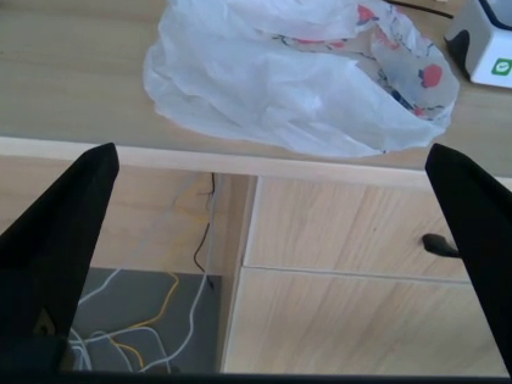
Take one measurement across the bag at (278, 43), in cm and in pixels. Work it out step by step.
True span ≈ 27.3 cm
Edges: (160, 21), (456, 78)
Span in pixels = √((456 - 160)² + (78 - 21)²) = 301 px
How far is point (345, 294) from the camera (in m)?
0.463
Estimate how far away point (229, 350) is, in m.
0.573
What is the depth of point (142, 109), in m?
0.349
